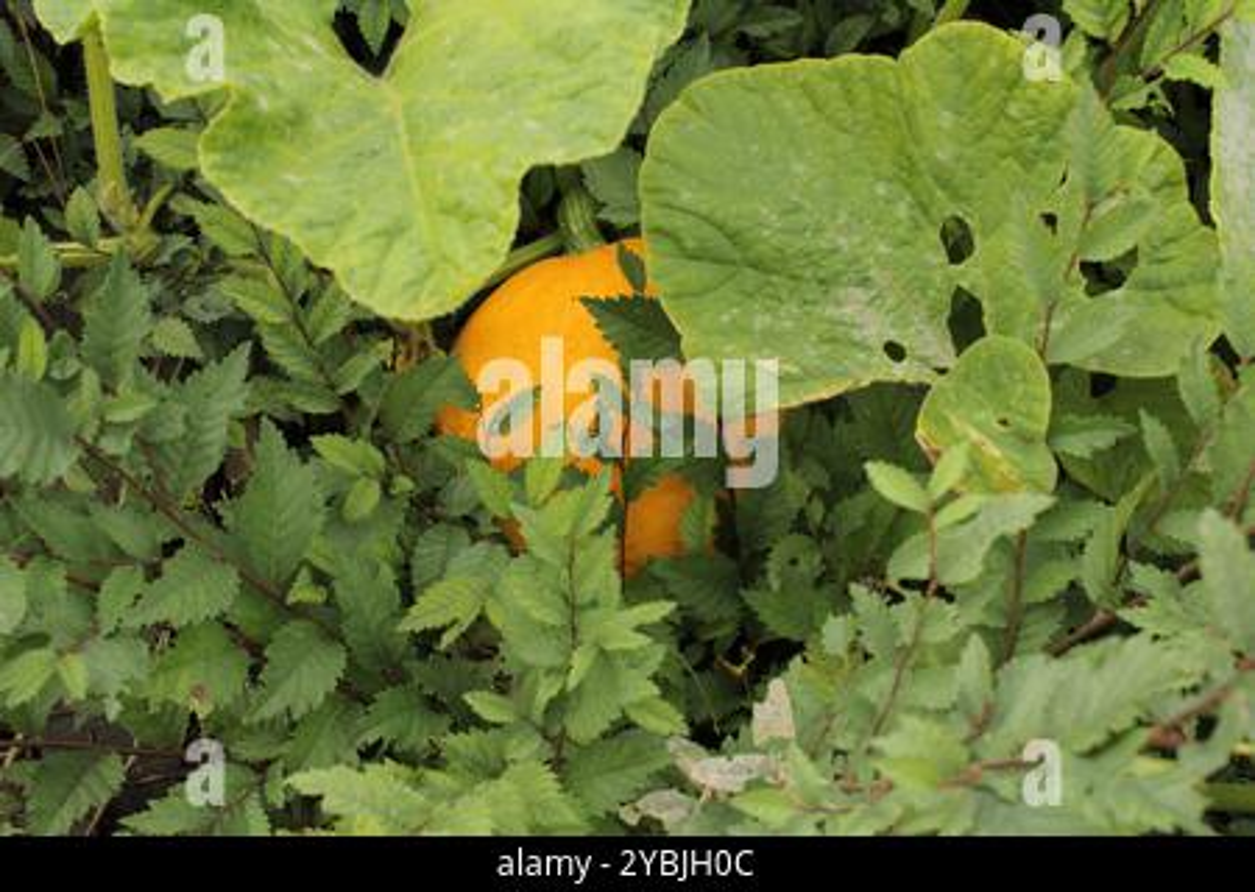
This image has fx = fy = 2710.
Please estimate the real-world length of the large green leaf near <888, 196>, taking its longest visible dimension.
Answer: about 0.28 metres
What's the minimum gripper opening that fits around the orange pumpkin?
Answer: about 0.16 metres
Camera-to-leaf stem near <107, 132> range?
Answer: about 1.41 metres
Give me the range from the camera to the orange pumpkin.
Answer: about 1.40 metres
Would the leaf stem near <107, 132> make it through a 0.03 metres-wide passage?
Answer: yes
